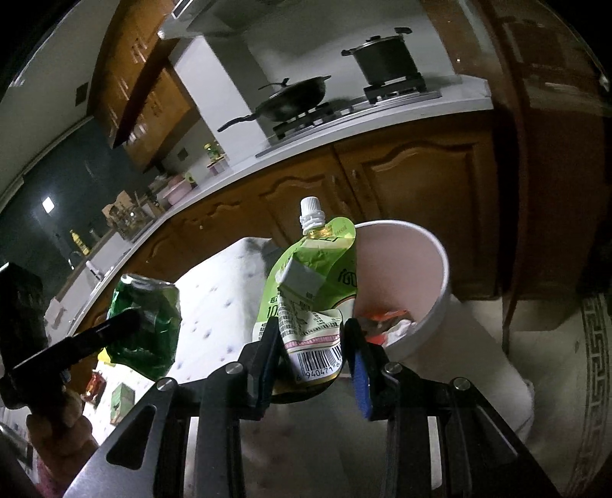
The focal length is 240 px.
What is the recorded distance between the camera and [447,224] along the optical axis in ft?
2.037

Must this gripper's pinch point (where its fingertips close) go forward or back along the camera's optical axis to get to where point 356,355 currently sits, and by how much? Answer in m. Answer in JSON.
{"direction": "back", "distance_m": 0.041}

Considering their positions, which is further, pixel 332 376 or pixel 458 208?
pixel 458 208

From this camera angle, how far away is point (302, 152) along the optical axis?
672 mm

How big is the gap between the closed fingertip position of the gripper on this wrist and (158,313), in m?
0.123

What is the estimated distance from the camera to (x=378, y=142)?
1.800ft

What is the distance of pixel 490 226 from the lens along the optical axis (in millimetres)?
543

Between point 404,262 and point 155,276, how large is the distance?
5.153 feet

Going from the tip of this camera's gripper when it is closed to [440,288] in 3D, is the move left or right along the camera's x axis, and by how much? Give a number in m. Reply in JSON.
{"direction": "right", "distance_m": 0.143}

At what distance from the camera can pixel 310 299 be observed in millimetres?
122

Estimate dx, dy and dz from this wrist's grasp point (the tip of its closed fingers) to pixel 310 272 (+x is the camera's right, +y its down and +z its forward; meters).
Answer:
(-0.002, -0.031, 0.001)

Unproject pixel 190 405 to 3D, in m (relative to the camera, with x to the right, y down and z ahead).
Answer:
(-0.040, 0.048, 0.061)

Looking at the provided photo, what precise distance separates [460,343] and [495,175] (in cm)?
43.8

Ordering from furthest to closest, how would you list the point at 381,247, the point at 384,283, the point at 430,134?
1. the point at 430,134
2. the point at 384,283
3. the point at 381,247

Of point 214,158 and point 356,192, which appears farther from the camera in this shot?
point 214,158

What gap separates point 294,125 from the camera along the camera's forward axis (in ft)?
2.779

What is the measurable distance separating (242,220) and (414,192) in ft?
2.494

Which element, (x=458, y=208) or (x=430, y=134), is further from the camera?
(x=458, y=208)

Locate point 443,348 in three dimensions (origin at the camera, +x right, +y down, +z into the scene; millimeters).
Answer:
(219, 142, 327)

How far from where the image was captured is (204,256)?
1515 millimetres

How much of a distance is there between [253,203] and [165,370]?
86.8cm

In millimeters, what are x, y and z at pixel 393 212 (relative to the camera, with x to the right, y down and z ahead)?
(258, -155, 690)

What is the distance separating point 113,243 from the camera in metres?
1.432

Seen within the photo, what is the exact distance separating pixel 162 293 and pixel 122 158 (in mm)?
2390

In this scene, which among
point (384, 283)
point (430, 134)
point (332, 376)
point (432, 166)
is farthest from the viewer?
point (432, 166)

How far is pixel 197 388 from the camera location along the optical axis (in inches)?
2.65

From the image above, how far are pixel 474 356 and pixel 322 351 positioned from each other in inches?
14.12
